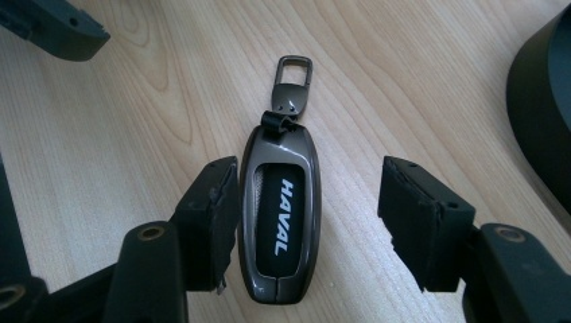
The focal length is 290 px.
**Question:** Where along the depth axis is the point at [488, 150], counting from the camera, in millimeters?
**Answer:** 168 millimeters

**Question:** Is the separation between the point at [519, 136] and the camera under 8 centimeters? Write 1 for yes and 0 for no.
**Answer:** 0

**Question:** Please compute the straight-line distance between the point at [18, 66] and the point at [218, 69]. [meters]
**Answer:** 0.13 meters

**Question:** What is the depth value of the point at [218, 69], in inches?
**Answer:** 7 inches

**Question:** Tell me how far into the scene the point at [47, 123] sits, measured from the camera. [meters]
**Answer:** 0.17 meters

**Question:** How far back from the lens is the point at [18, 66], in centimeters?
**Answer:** 18 centimeters

